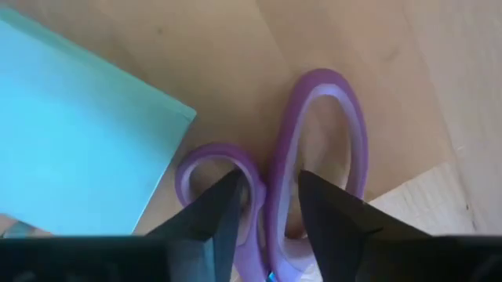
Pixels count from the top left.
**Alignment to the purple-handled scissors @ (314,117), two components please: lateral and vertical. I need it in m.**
right by 0.015 m, up by 0.028 m

